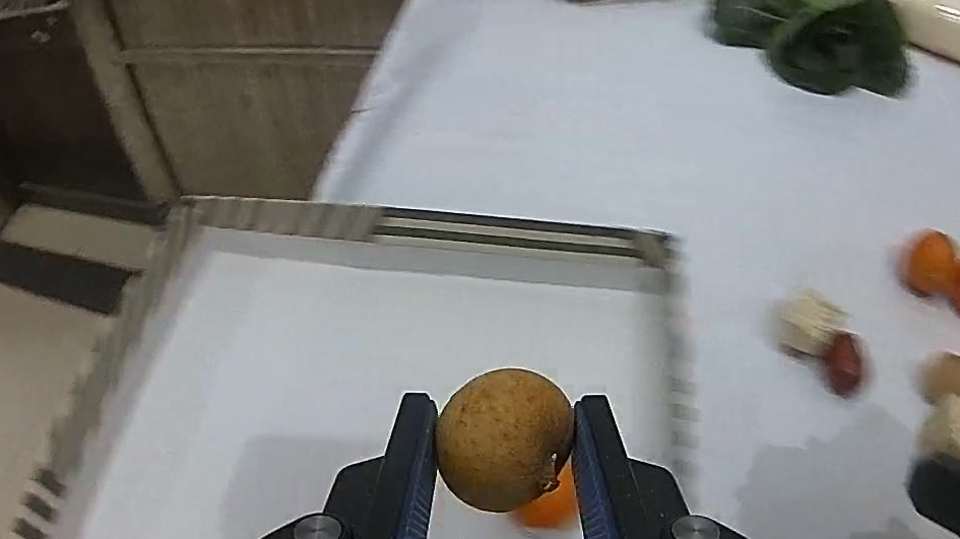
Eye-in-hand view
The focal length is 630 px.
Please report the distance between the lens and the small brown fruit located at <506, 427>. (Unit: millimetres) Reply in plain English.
It's about 107 mm away.
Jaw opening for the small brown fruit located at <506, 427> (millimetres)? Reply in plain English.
Close to 24 mm.
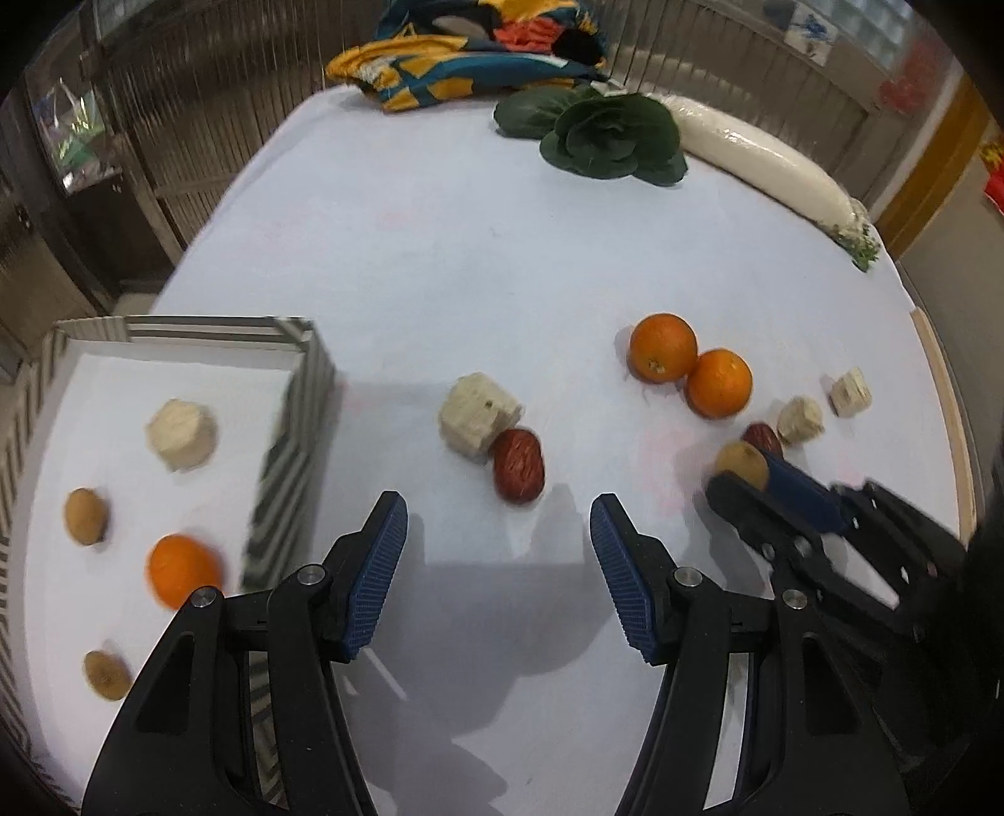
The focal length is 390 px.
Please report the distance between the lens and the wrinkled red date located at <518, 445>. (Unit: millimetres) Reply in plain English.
It's about 140 mm away.
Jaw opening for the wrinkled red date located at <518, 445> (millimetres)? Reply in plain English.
Close to 18 mm.
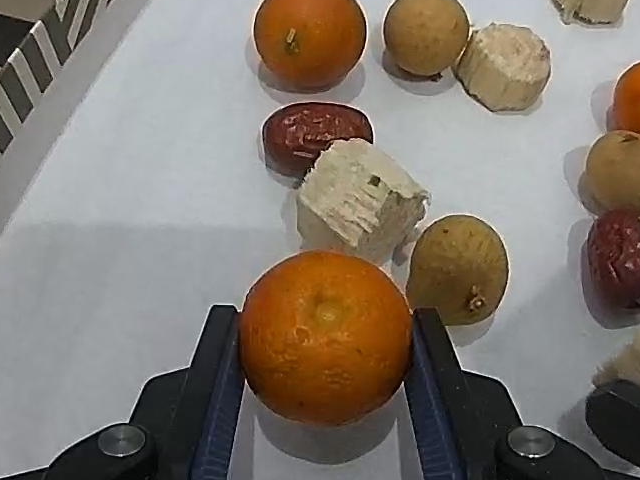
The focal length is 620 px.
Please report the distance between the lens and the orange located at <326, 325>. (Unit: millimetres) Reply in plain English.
It's about 104 mm away.
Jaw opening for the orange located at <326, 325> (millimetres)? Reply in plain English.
Close to 31 mm.
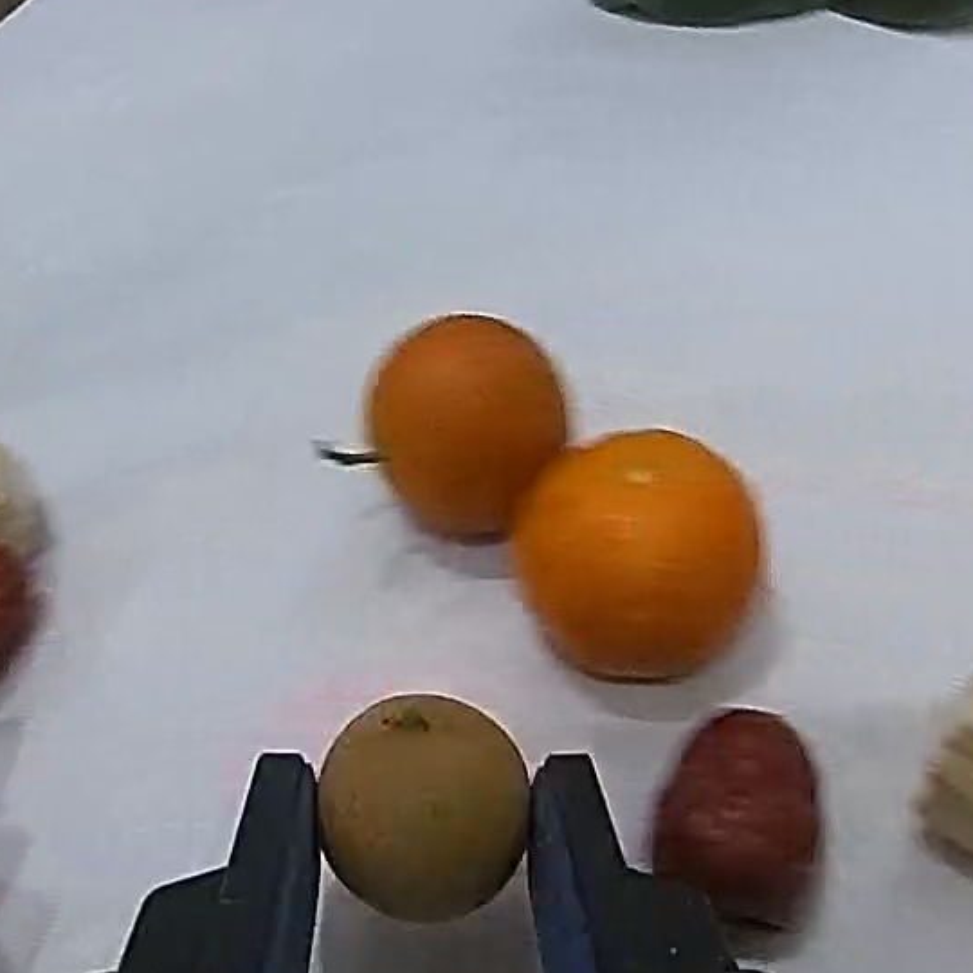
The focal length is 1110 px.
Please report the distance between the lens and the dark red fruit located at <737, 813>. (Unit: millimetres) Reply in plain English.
It's about 119 mm away.
